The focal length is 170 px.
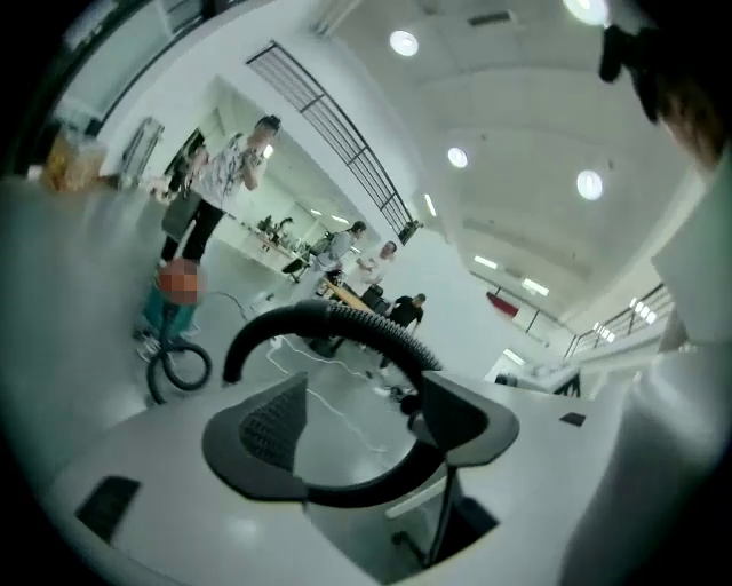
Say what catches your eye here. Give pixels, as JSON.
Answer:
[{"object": "arch", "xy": [344, 326]}]

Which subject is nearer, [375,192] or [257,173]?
[257,173]

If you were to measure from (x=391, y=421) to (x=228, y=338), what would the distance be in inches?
74.22

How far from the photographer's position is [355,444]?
1.09 metres

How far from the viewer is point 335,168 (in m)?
3.39

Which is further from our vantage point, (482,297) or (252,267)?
(482,297)

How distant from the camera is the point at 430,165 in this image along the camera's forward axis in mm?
4818

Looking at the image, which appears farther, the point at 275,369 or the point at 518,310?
the point at 518,310

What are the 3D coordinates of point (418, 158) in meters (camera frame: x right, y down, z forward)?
(1.617, -4.061, 4.531)

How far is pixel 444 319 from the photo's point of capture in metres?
3.91

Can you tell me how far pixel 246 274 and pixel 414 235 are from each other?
4962 millimetres

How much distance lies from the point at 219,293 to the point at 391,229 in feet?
15.57

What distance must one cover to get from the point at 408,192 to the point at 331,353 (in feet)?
17.19

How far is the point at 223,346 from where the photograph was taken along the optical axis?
1.05 metres

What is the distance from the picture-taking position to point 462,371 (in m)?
3.33

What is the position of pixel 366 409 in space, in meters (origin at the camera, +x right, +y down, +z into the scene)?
(0.004, 1.297, 1.636)

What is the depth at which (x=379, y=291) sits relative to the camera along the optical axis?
3477 millimetres

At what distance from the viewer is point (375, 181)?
4227 millimetres
